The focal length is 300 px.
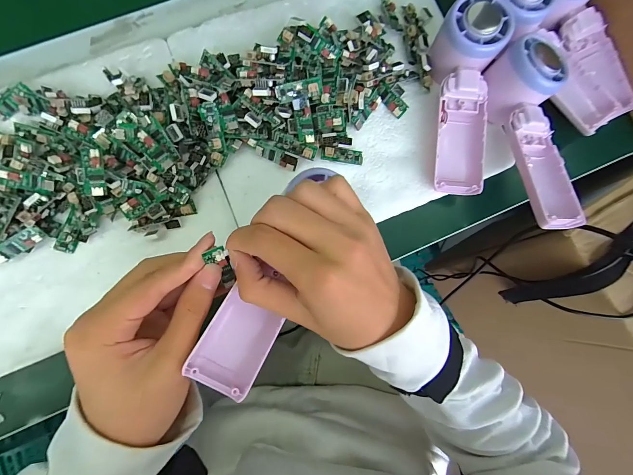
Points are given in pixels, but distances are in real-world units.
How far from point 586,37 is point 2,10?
1.003 meters

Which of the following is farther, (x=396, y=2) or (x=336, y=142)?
(x=396, y=2)

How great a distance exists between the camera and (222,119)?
0.838 feet

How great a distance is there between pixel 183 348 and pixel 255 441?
17.6cm

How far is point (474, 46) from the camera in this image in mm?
253

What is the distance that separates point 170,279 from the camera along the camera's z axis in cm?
18.5

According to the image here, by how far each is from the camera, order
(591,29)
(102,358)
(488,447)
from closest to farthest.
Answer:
(102,358)
(488,447)
(591,29)

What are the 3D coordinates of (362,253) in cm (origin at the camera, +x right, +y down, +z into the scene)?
(2.6, 0.9, 17.1)

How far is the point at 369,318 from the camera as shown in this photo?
186 mm

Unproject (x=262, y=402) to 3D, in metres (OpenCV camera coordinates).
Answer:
(-0.061, 0.186, 0.338)

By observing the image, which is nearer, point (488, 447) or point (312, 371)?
point (488, 447)

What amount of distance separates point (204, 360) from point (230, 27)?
30.7cm

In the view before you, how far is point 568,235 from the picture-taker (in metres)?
0.300

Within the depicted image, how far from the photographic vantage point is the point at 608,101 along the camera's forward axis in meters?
0.283

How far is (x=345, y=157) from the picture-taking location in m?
0.278

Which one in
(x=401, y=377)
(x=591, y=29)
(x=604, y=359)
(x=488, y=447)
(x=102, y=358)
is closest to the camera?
(x=102, y=358)

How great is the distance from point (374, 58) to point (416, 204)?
14.2 cm

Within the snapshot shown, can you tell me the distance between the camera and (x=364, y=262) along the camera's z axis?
0.172 m

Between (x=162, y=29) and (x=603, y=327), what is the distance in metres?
0.554

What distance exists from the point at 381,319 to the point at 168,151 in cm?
21.2

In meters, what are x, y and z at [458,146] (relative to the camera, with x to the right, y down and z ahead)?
(0.134, -0.085, 0.283)

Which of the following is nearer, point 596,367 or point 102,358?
point 102,358

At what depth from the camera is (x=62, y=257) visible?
0.258m
